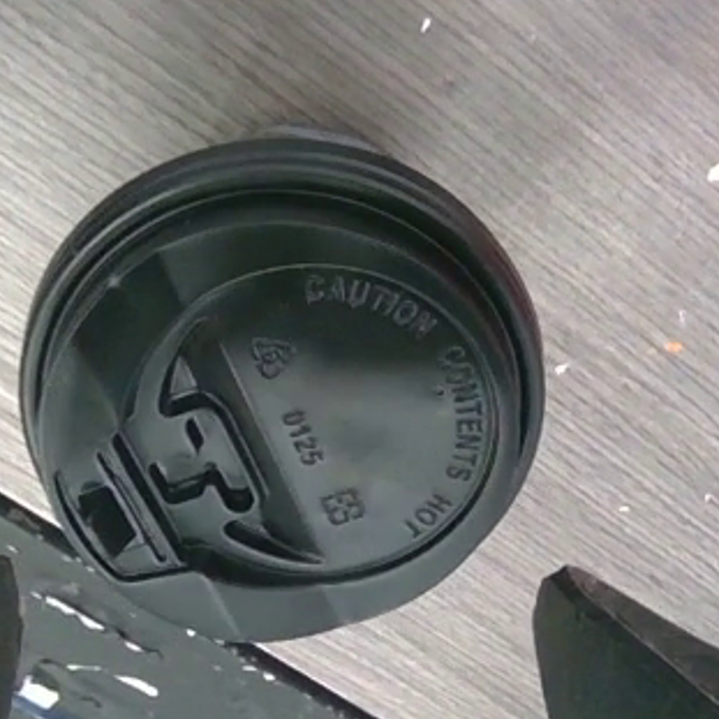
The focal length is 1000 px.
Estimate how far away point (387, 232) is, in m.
0.15
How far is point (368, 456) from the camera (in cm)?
16.3
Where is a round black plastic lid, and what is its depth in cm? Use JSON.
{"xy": [283, 380], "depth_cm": 15.7}
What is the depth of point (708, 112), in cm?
23.7
